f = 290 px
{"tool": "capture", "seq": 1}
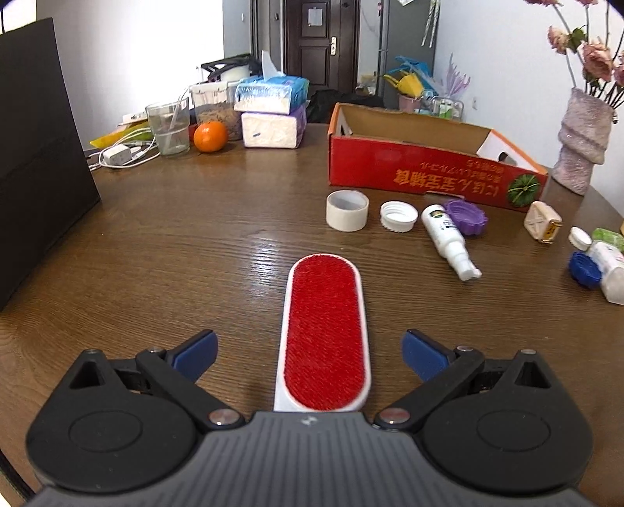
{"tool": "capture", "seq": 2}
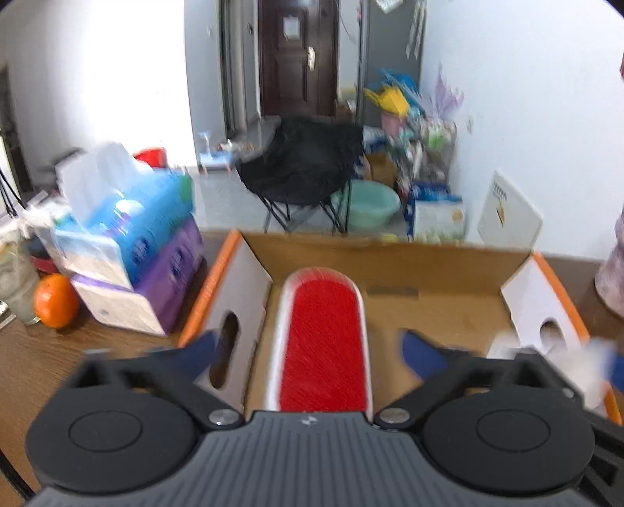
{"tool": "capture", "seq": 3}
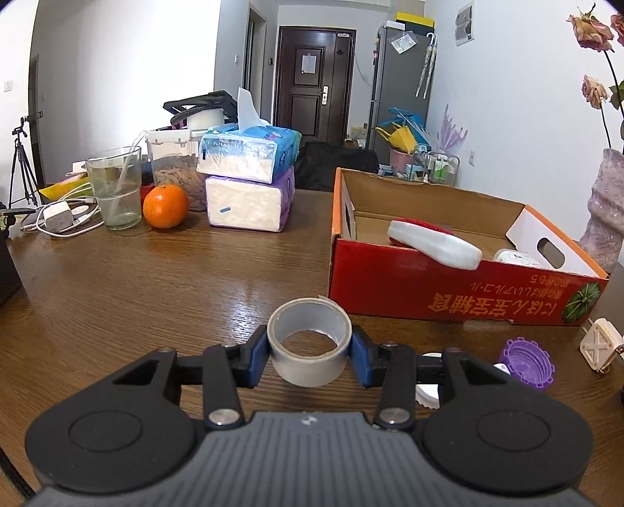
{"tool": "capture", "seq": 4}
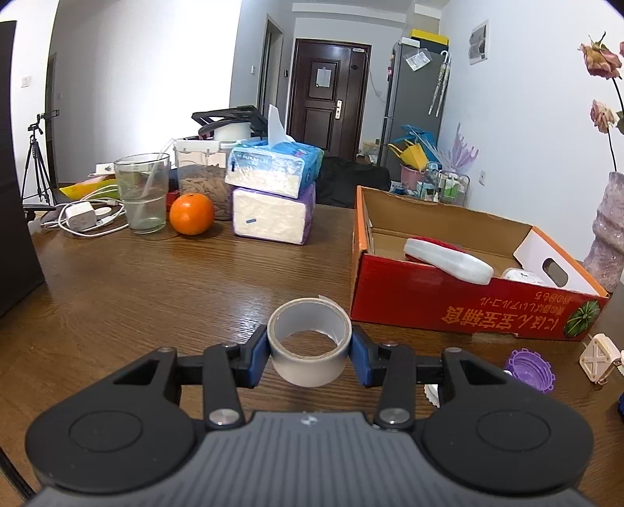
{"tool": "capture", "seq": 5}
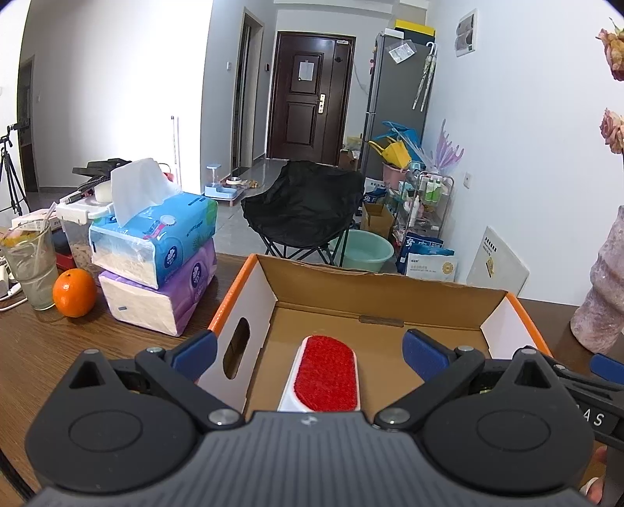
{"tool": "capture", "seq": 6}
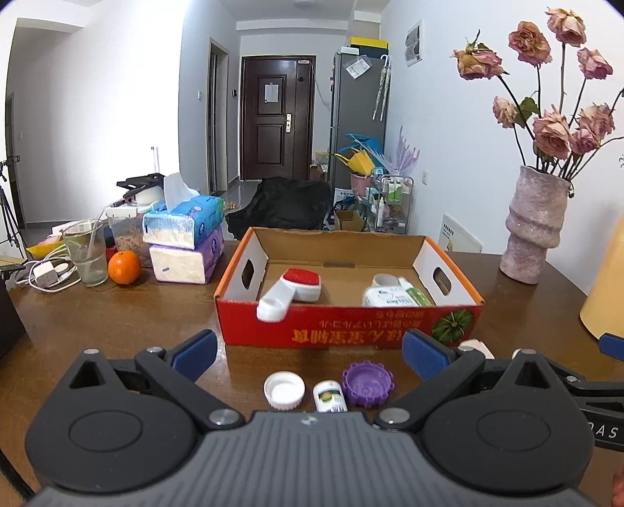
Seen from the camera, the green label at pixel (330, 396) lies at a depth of 251 mm.
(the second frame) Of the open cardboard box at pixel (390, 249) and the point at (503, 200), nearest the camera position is the open cardboard box at pixel (390, 249).
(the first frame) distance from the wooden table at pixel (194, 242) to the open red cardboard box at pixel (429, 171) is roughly 293 mm
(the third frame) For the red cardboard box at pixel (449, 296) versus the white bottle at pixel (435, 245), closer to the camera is the white bottle.
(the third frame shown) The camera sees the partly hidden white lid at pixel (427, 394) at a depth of 161 mm.
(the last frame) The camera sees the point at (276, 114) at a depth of 4161 mm.
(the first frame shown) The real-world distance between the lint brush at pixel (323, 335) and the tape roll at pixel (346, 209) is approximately 178 mm.
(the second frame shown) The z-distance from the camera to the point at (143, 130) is 2144 mm.
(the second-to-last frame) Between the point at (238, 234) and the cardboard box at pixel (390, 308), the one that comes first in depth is the cardboard box at pixel (390, 308).
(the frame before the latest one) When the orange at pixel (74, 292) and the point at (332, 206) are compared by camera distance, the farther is the point at (332, 206).
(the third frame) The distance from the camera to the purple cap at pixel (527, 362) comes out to 178 mm.
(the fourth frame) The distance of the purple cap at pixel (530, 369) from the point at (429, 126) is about 2908 mm.
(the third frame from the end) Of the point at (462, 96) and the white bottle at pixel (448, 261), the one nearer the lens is the white bottle at pixel (448, 261).
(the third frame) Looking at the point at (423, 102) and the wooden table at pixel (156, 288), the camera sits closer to the wooden table at pixel (156, 288).
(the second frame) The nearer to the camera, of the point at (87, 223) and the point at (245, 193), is the point at (87, 223).
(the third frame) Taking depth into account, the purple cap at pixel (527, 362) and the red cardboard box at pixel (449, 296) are 93 mm apart.
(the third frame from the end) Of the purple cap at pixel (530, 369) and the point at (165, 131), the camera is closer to the purple cap at pixel (530, 369).
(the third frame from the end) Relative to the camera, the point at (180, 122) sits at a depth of 2341 mm.
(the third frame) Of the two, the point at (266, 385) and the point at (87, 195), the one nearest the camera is the point at (266, 385).
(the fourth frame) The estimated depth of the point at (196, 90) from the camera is 2190 mm.
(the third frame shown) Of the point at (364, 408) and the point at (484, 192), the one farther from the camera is the point at (484, 192).
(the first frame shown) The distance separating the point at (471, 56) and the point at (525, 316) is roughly 2106 mm.
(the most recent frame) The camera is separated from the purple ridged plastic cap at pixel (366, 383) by 280 mm.
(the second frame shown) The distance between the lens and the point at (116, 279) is 214 mm.
